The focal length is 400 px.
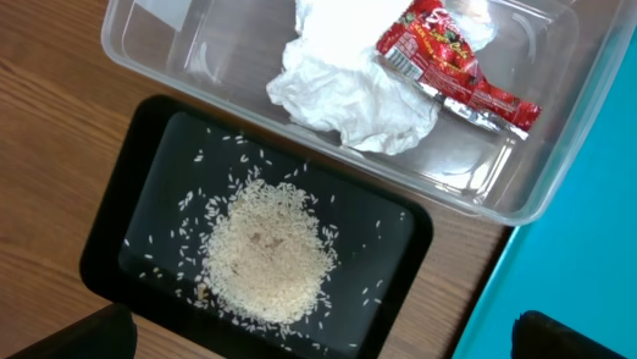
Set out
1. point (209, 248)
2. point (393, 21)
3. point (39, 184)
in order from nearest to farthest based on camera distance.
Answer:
1. point (393, 21)
2. point (209, 248)
3. point (39, 184)

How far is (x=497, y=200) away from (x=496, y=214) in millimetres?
96

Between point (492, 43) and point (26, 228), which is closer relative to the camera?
point (492, 43)

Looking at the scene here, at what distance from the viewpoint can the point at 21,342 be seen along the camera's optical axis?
0.41m

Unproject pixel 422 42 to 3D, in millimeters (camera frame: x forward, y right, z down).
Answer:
(313, 83, -108)

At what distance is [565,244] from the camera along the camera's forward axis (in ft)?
1.09

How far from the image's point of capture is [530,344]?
0.285 ft

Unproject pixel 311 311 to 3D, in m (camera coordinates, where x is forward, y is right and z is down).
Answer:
(0.365, -0.006, 0.123)

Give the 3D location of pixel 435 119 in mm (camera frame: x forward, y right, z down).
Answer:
(331, 98, -50)

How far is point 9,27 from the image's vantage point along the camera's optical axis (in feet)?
1.33

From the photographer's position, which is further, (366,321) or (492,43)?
(366,321)

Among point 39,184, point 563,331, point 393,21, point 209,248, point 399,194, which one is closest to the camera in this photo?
point 563,331

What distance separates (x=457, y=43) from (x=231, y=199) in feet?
0.78

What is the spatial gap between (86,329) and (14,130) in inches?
16.96

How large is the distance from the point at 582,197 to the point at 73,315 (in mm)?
496

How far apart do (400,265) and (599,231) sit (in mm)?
170

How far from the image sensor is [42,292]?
0.41 metres

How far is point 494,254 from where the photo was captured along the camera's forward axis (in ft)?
1.12

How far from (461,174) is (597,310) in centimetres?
16.4

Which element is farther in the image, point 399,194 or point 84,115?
point 84,115

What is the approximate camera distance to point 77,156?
1.302ft

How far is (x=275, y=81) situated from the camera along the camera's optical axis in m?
0.33

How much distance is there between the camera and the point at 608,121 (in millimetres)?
325
